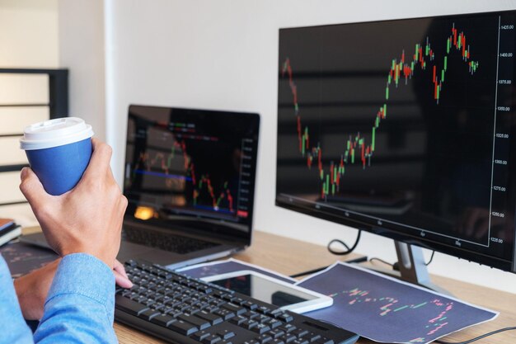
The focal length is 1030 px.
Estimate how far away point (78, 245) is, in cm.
123.8
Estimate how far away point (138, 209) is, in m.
2.016
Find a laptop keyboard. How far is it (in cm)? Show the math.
Location: (166, 241)
Opposite edges: (122, 233), (218, 245)
Span in the image = √((218 - 122)² + (245 - 233)²) = 97 px
Actual span ≈ 17.6 cm
Depth = focal length · actual span / span in the image = 1030 · 17.6 / 97 = 186.9 cm
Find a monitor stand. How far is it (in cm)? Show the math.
Location: (411, 267)
Opposite edges: (394, 245), (451, 294)
Span in the image = √((451 - 394)² + (294 - 245)²) = 75 px
Actual span ≈ 11.8 cm
Depth = focal length · actual span / span in the image = 1030 · 11.8 / 75 = 162.1 cm
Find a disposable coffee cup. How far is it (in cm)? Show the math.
Location: (58, 152)
Opposite edges: (56, 195), (60, 118)
Span in the image = √((60 - 56)² + (195 - 118)²) = 77 px
Actual span ≈ 9.4 cm
Depth = focal length · actual span / span in the image = 1030 · 9.4 / 77 = 125.7 cm
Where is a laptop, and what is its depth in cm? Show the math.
Location: (187, 184)
Opposite edges: (164, 265), (208, 110)
Span in the image = √((208 - 164)² + (265 - 110)²) = 161 px
Actual span ≈ 30.1 cm
Depth = focal length · actual span / span in the image = 1030 · 30.1 / 161 = 192.6 cm
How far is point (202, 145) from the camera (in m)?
1.913
